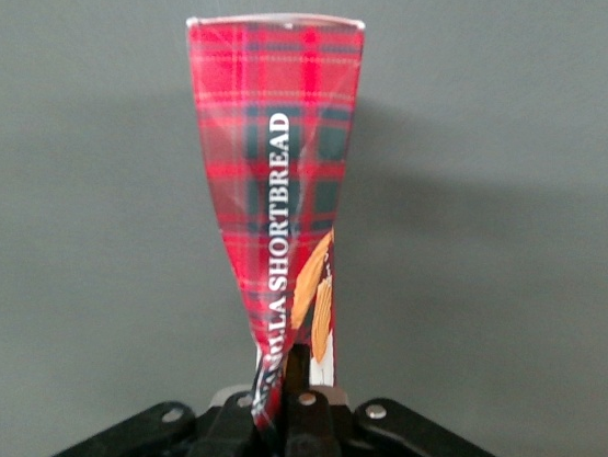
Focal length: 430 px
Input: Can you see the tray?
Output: no
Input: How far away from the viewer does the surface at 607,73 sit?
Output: 22.1 centimeters
